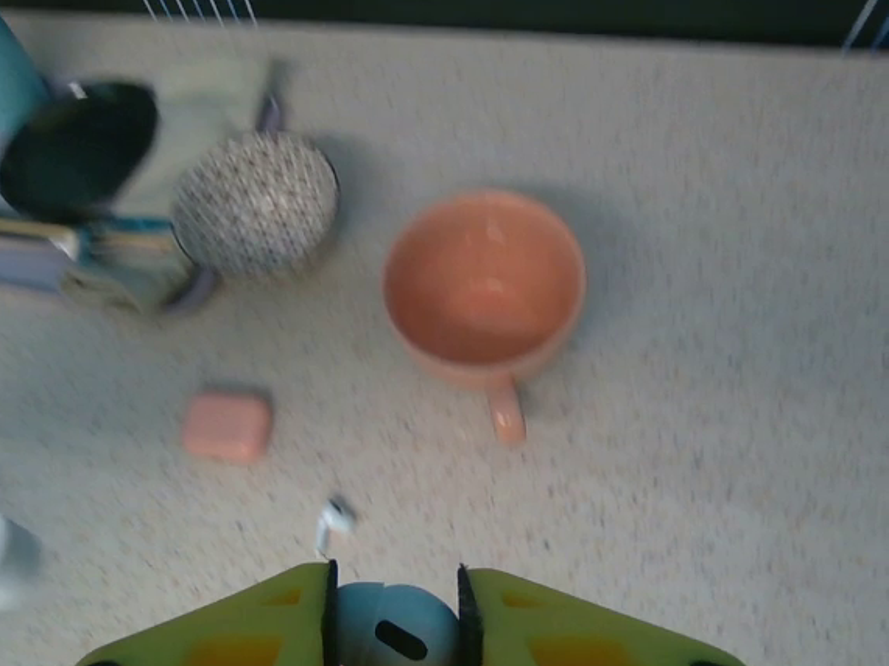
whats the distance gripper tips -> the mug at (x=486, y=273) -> The mug at (x=486, y=273) sits 34.0 cm from the gripper's fingertips.
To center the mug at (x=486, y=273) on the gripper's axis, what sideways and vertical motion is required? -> Aligning the claw with the mug at (x=486, y=273) in the end effector's frame takes 6.0 cm right and 5.0 cm down.
